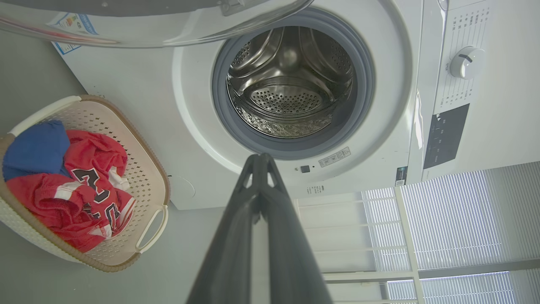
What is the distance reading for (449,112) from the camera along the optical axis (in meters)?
0.43

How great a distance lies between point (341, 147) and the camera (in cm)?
51.0

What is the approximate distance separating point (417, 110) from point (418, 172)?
18.1 cm

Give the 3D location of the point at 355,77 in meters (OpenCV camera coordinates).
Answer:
(0.176, -0.138, 0.409)

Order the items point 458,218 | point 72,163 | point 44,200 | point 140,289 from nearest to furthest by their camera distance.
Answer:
point 44,200, point 72,163, point 140,289, point 458,218

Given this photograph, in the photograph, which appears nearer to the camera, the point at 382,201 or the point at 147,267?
the point at 147,267

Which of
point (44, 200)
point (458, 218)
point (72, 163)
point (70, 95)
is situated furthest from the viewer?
point (458, 218)

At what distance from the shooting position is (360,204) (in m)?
1.79

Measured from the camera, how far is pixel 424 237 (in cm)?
154.1

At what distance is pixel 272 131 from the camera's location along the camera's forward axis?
0.57 metres

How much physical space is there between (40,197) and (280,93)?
724mm

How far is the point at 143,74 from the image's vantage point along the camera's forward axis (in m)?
0.43

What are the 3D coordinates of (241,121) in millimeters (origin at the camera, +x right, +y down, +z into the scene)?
(-65, -64, 518)

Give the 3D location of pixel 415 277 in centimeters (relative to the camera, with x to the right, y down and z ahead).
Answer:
(114.1, 100.1, 152.6)

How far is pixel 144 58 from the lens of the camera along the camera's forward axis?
0.41 metres

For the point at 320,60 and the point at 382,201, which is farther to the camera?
the point at 382,201

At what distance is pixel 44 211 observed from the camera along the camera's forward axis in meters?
0.31

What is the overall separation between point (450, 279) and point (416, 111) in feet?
5.93

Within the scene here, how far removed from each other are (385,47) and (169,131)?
0.50 metres

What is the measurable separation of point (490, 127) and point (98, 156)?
876mm

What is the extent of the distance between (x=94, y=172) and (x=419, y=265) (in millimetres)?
2081

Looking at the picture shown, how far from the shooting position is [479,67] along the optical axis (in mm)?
368

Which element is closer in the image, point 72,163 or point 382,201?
point 72,163
